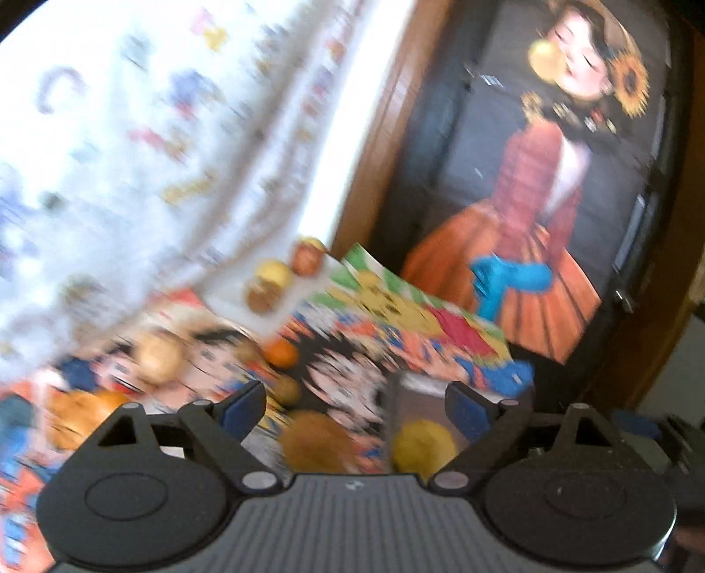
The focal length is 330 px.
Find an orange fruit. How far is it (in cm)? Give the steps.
Pixel: (280, 353)
Opposite edges: (268, 341), (293, 366)
Span in pixels = sqrt((293 - 268)^2 + (366 - 341)^2) = 35 px
True span ≈ 3.7 cm
Depth = focal length * true span / span in pixels = 330 * 3.7 / 35 = 34.9 cm
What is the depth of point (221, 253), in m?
0.39
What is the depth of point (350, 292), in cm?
60.2
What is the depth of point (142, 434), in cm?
6.8
